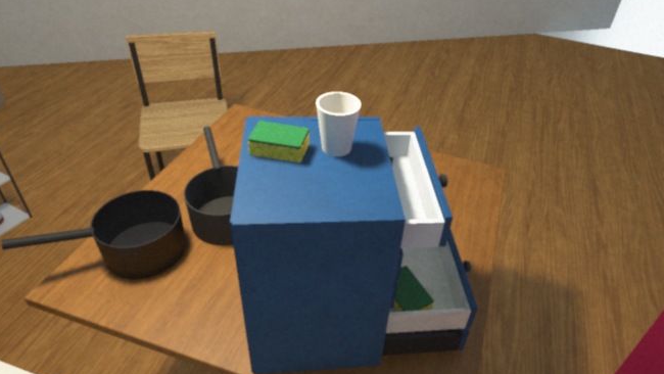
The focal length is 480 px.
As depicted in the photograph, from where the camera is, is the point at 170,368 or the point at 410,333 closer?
the point at 410,333

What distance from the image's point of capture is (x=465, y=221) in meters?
1.38

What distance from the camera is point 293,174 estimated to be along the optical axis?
82.9 cm

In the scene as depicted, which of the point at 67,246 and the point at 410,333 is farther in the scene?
the point at 67,246

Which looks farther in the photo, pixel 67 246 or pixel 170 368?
pixel 67 246

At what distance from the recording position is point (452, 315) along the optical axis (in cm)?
96.3

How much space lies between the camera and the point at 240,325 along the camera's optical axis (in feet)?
3.64

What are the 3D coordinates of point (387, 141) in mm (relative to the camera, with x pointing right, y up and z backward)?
(118, 95, -989)

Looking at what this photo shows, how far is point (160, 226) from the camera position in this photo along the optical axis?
1333 mm

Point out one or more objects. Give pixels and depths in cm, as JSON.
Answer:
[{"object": "cup", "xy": [337, 125], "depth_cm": 81.7}, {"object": "sponge", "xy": [411, 293], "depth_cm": 102.8}, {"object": "pot", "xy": [129, 229], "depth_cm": 132.2}]

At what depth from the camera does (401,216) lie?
0.76 meters

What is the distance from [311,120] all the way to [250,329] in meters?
0.42

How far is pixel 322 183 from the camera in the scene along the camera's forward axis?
0.81 m

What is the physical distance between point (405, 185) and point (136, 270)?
0.68 meters

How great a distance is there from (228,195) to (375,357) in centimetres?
66.2

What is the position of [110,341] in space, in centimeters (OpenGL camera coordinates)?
(-91.3, -64.2, -208.9)

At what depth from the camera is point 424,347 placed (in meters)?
1.04

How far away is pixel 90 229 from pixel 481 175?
113.2 cm
